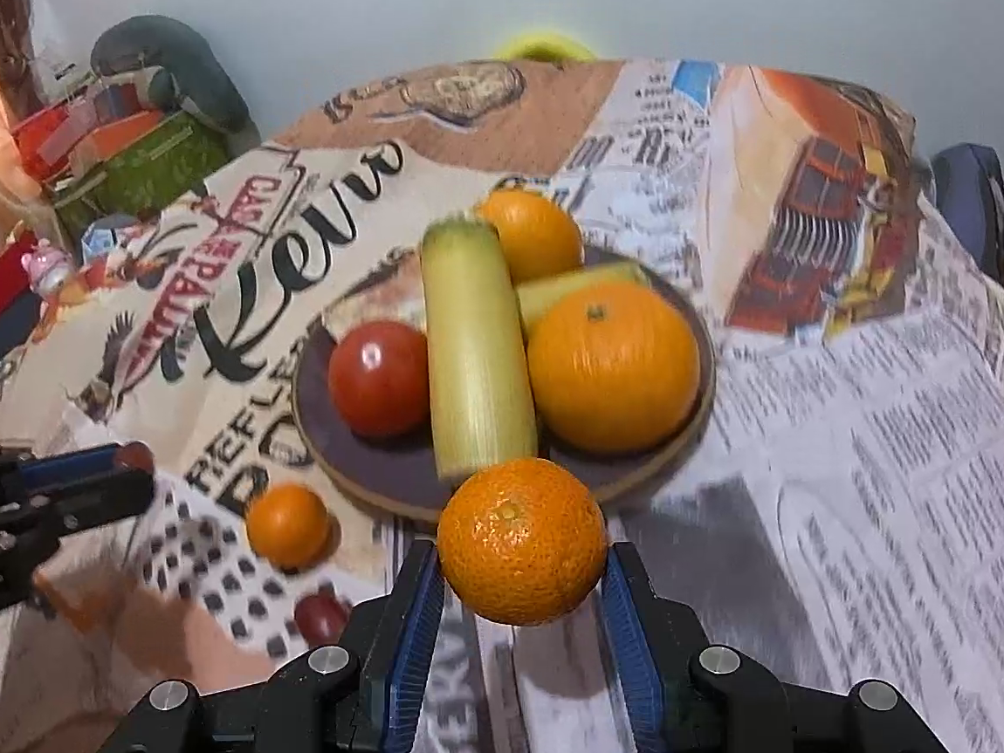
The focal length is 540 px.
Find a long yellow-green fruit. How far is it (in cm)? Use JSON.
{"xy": [482, 399], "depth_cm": 18.2}
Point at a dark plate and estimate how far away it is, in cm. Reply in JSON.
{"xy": [395, 477], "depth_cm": 20.6}
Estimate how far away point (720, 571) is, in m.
0.177
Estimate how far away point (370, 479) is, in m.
0.202
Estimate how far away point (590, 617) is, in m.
0.172
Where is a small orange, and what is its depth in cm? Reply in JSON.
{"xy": [288, 521], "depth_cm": 18.6}
